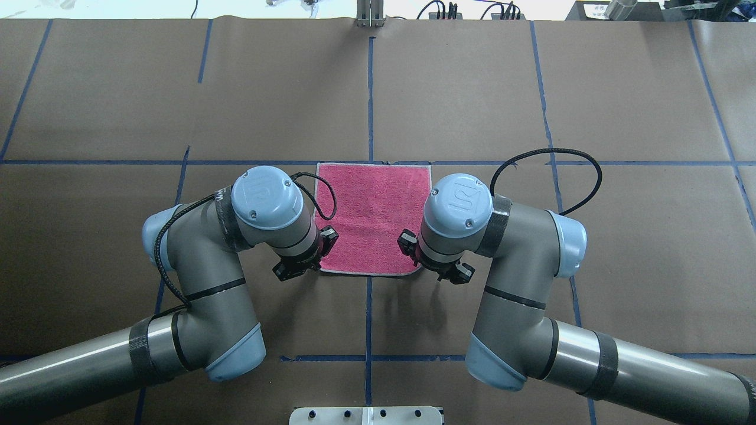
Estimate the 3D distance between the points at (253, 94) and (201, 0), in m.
0.47
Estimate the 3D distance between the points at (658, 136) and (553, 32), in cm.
35.2
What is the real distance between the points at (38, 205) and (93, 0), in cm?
70.5
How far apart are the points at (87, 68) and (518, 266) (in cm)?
106.6
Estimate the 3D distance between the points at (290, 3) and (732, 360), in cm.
134.1
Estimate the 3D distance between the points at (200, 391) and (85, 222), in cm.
42.5
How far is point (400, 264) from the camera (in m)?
0.81
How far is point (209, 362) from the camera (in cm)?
49.2
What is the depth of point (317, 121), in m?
0.93
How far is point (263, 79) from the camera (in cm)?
97.5
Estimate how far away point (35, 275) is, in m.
0.80
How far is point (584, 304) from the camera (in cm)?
79.1
